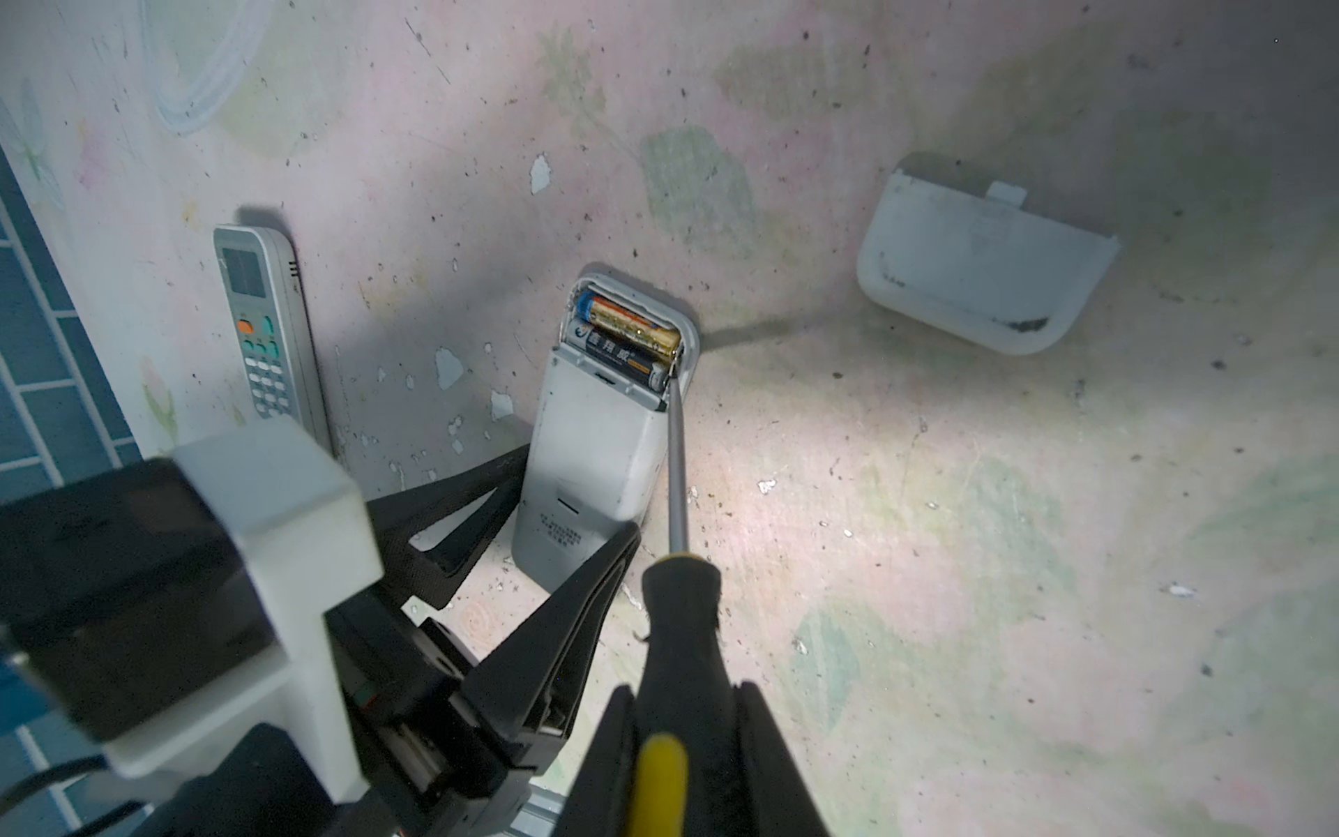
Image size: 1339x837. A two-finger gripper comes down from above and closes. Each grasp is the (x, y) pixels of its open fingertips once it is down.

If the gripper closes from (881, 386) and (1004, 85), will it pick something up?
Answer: Yes

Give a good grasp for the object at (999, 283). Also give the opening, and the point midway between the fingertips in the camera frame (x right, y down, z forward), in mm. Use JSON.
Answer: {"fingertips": [[916, 365], [1035, 135]], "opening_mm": 56, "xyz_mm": [76, -44, 125]}

